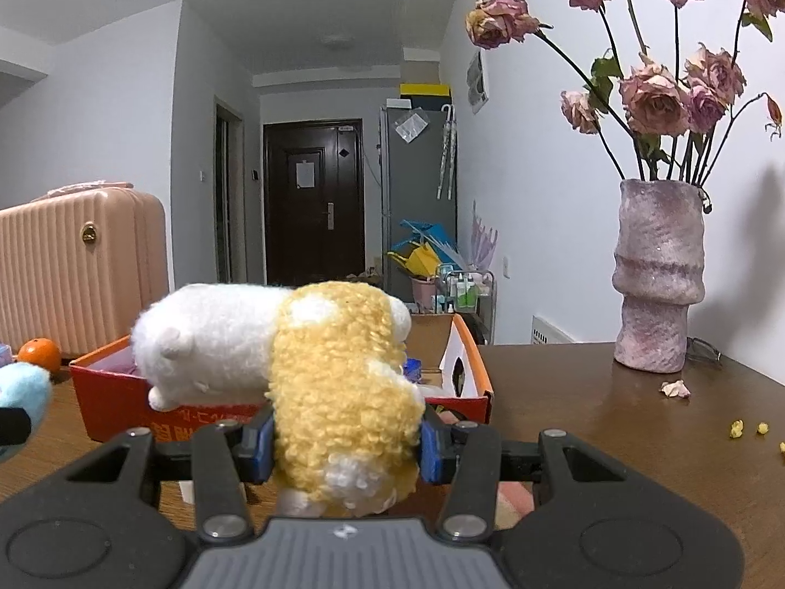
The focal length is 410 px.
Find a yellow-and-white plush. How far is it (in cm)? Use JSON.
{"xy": [347, 407], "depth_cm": 11.1}
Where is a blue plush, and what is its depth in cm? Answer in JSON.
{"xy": [23, 385], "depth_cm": 16.4}
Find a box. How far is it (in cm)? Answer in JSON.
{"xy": [109, 388], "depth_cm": 27.7}
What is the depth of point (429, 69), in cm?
322.5
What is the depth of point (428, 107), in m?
2.813
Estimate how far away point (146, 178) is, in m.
2.519
